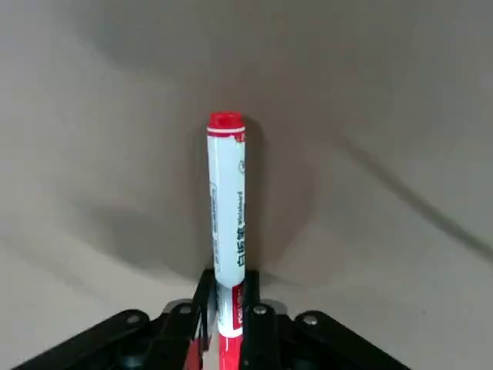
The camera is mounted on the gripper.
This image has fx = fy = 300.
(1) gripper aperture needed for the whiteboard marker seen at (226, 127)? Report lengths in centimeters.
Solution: 1.3cm, roughly.
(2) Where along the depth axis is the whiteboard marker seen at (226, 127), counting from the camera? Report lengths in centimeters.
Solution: About 10.6cm from the camera.
